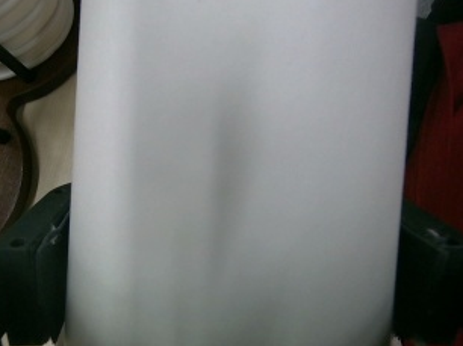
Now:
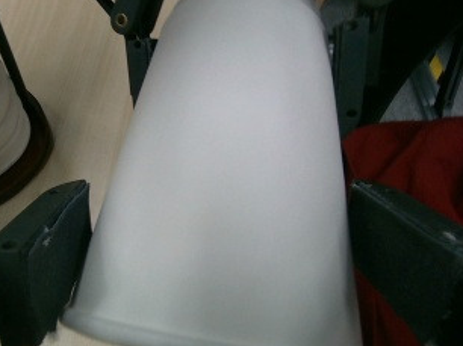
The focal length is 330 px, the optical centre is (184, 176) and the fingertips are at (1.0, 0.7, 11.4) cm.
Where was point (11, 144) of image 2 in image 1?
[56, 21]
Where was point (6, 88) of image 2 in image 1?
out of view
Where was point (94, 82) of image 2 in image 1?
out of view
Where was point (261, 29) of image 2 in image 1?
out of view
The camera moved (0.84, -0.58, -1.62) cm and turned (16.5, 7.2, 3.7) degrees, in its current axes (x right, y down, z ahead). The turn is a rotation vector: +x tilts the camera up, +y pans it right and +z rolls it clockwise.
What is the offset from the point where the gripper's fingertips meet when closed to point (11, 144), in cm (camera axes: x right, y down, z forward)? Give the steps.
In image 1: (56, 21)
Lens distortion: small, but the point shifts too little to triangulate reliably
Depth ≈ 19.8 cm
Right of the camera = (x − centre x) × depth / focal length = (11 − 184) × 19.8 / 330 = -10.4 cm
Down from the camera = (y − centre y) × depth / focal length = (144 − 176) × 19.8 / 330 = -1.9 cm
Offset = (right, down, depth) − fingertips = (-10.4, -1.9, 19.8) − (1.0, 0.7, 11.4) = (-11.4, -2.6, 8.4) cm
Would the fingertips close on that exact spot? no
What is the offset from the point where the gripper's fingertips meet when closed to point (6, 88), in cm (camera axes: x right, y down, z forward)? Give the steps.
In image 1: out of view, so can't triangulate
Depth ≈ 18.6 cm
Right of the camera ≈ -10.1 cm
Down from the camera ≈ -5.1 cm
Offset = (right, down, depth) − fingertips = (-10.1, -5.1, 18.6) − (1.0, 0.7, 11.4) = (-11.1, -5.8, 7.2) cm
Would the fingertips close on that exact spot? no
